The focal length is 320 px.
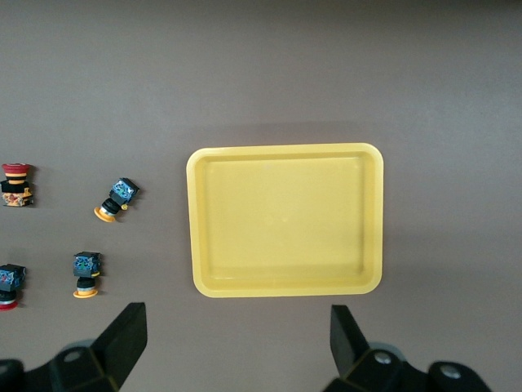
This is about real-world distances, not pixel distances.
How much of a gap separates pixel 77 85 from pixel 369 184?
21.47 inches

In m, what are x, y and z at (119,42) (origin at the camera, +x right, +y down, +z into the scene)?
(-0.248, -0.269, 0.543)

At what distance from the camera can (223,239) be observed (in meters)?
0.580

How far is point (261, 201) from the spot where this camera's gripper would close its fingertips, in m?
0.410

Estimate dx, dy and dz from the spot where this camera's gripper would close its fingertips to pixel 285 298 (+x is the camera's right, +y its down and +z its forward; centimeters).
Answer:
(5.4, 13.0, 42.6)

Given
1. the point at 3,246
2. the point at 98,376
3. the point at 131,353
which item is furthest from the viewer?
the point at 3,246

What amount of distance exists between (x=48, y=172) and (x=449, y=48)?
742mm

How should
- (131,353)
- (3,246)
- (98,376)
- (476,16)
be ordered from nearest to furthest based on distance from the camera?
1. (98,376)
2. (131,353)
3. (476,16)
4. (3,246)

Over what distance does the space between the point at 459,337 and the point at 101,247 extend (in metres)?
0.696

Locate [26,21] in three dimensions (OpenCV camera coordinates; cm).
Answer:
(-40.9, -30.3, 54.2)

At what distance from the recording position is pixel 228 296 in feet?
1.859

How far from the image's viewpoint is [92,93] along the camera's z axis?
554 mm

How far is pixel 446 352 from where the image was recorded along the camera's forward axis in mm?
595

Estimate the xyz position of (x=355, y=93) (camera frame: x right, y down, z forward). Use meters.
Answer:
(0.159, -0.181, 0.544)

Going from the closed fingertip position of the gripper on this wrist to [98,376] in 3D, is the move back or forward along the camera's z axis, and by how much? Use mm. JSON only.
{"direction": "back", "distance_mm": 67}

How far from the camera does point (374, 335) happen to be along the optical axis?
595mm

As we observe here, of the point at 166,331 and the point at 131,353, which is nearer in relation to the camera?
the point at 131,353

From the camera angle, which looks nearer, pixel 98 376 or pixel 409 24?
pixel 98 376

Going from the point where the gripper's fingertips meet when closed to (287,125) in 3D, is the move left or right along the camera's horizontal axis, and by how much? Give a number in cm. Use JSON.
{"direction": "right", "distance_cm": 5.4}

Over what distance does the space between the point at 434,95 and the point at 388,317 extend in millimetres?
408

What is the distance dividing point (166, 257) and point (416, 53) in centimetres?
57.3

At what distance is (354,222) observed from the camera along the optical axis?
57.2 centimetres

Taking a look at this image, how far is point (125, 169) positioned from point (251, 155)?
231 millimetres

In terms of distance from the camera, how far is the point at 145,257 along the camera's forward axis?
0.589 m

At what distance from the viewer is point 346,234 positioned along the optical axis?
575 millimetres

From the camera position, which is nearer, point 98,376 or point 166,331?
point 98,376

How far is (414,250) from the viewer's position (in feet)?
1.884
